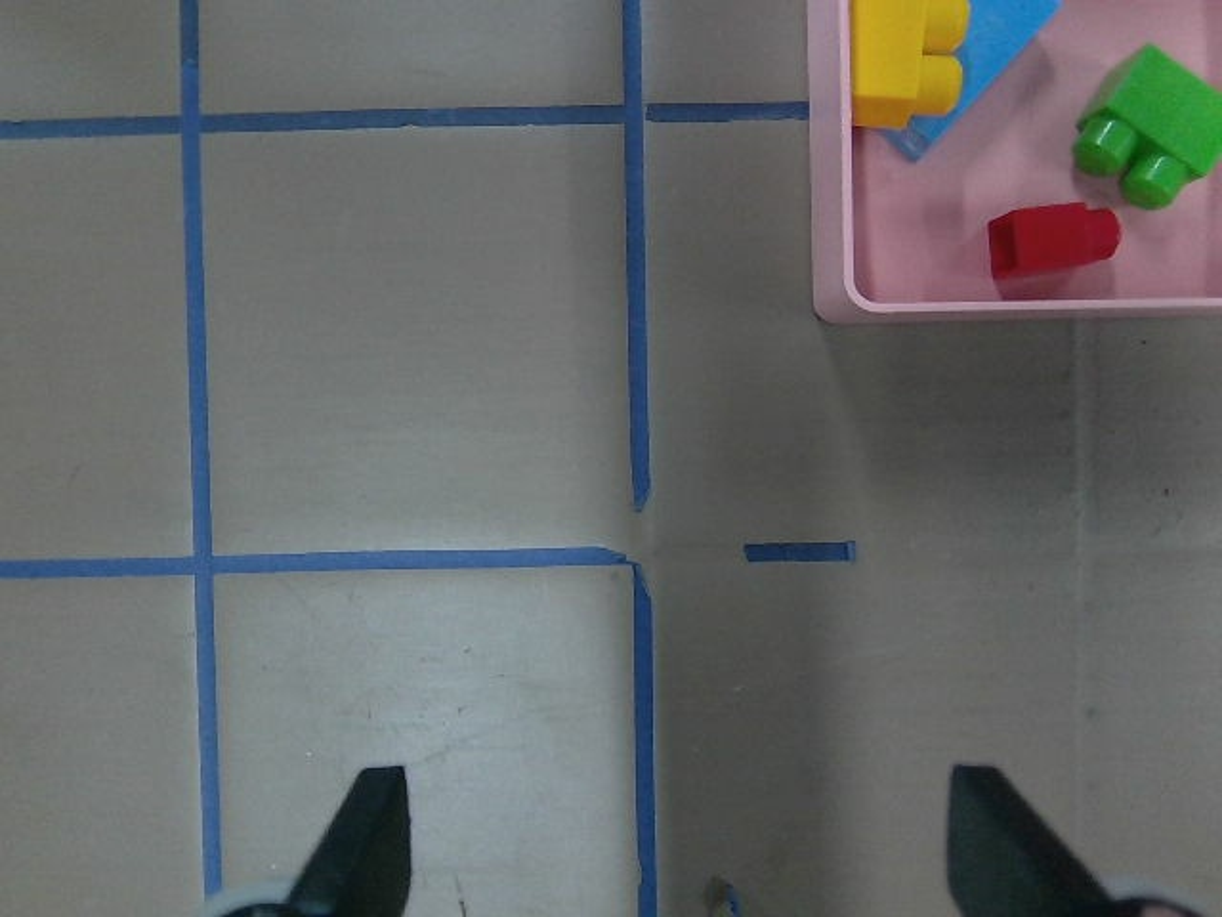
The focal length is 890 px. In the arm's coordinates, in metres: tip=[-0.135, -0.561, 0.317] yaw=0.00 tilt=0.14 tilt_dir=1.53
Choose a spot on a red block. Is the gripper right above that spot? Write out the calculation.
Red block: at (1053, 243)
Where the gripper would land: (641, 581)
Offset right in the image ≈ 0.209 m
Offset up in the image ≈ 0.170 m
Image right, in the arm's axes = (cos(yaw), sin(yaw)) = (cos(0.00), sin(0.00)) = (1.000, 0.000)
Image up, in the arm's axes = (-sin(yaw), cos(yaw)) = (0.000, 1.000)
Move = offset right × image right + offset up × image up = 0.209 × (1.000, 0.000) + 0.170 × (0.000, 1.000) = (0.209, 0.170) m
Goal = tip + move = (-0.135, -0.561) + (0.209, 0.170) = (0.074, -0.391) m
Length of the move = √(0.209² + 0.170²) = 0.269 m
Lined up (within 0.02 m)? 0.269 ≥ 0.02, so no
